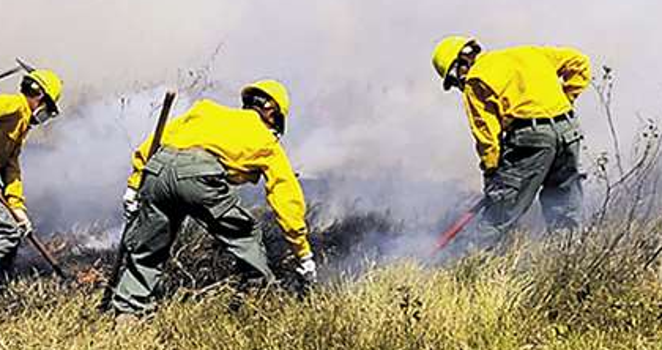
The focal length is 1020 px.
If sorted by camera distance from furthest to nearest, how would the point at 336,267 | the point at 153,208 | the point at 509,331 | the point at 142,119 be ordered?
the point at 142,119, the point at 336,267, the point at 153,208, the point at 509,331

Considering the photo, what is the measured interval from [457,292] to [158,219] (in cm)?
167

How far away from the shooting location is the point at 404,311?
4831mm

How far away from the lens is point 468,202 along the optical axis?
9.38 metres

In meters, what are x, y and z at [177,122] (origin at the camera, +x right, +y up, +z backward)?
(-0.89, 0.30, -5.84)

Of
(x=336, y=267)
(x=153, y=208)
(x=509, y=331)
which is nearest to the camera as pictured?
(x=509, y=331)

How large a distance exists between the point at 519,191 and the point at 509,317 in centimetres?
236

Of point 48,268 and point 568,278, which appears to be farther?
point 48,268

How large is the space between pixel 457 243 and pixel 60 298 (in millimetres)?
2971

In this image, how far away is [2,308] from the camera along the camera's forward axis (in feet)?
18.4

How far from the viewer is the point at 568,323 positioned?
4.98m

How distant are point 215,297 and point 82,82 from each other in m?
12.7

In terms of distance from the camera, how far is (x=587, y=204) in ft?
29.5

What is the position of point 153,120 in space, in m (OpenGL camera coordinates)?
(-2.23, 0.68, -12.73)

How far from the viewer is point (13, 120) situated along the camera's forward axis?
6940 millimetres

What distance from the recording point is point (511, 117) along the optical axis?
706 cm

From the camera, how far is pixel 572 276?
5.34 metres

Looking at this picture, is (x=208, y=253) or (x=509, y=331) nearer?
(x=509, y=331)

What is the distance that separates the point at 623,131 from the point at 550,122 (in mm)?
6150

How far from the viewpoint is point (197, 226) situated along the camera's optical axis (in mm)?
7008

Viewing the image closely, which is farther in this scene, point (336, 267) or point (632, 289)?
point (336, 267)

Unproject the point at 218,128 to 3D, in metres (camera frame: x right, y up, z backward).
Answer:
(-0.63, 0.26, -5.66)

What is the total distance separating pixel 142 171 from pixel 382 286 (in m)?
1.54
